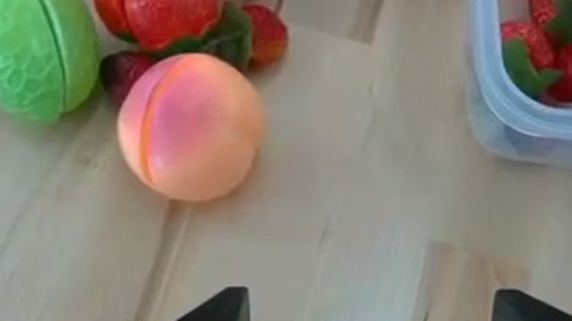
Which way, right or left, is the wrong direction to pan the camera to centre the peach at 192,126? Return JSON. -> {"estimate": "right"}
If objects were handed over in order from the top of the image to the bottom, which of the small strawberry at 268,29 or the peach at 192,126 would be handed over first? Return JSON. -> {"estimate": "the small strawberry"}
